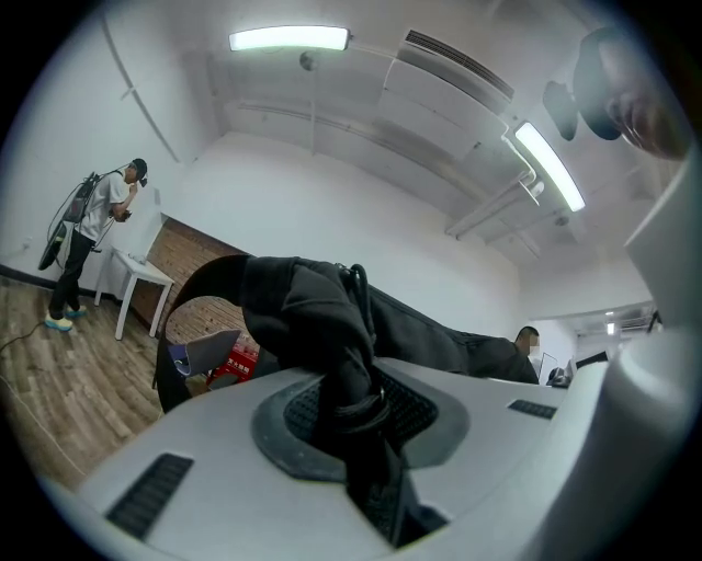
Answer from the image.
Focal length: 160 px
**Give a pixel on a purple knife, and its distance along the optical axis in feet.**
no purple knife in this image

**Looking at this photo, what's the depth of the strap at <351, 384>?**
0.3 ft

